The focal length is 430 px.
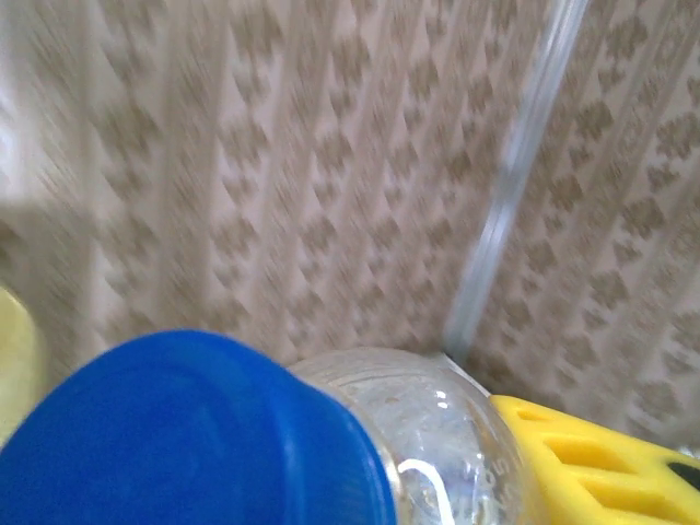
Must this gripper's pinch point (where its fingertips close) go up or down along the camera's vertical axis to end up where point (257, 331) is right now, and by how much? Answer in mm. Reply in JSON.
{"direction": "down", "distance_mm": 81}

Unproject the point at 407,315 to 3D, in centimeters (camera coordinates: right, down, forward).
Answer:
(11.6, 11.3, 91.9)

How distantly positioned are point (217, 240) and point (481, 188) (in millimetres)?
545

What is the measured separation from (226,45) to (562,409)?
85.2cm

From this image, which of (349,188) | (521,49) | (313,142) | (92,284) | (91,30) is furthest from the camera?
(521,49)

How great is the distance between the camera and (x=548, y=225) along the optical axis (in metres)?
0.84

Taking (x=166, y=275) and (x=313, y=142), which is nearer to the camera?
(x=166, y=275)

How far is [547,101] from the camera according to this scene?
81.8cm

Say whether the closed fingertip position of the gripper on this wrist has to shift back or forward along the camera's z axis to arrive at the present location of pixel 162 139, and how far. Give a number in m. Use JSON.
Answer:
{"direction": "forward", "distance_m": 0.419}

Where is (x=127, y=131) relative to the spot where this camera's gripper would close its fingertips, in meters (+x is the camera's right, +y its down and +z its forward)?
(-0.264, -0.186, 0.395)

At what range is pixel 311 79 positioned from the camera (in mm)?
582

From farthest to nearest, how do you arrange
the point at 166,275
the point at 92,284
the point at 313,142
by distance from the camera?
the point at 313,142
the point at 166,275
the point at 92,284

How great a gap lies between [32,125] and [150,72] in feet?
0.43

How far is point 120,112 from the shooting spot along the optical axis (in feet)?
1.56

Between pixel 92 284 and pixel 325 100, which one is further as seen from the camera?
pixel 325 100

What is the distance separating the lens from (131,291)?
56.9cm

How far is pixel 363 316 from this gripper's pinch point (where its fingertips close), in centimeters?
75.2

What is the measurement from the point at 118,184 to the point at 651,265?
80.2 cm

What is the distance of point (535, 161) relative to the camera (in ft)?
2.80

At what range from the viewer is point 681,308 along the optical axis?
0.66m

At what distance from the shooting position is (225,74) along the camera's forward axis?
521 mm

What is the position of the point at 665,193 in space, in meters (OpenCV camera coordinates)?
(0.500, -0.112, 0.675)

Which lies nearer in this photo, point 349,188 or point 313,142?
point 313,142

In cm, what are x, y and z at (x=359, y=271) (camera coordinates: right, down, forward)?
(1.0, 1.6, 78.6)

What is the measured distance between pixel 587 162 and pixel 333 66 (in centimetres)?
49.7

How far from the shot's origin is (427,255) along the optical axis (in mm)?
871

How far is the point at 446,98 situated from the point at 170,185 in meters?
0.47
